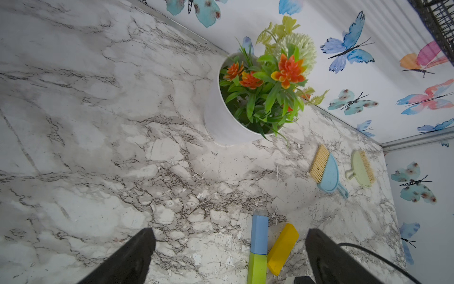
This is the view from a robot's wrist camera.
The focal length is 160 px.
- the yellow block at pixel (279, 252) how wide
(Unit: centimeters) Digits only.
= 3.7
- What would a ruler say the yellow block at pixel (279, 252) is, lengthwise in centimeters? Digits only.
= 9.3
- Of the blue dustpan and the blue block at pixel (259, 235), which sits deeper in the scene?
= blue dustpan
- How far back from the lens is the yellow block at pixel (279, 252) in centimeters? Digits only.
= 31.0
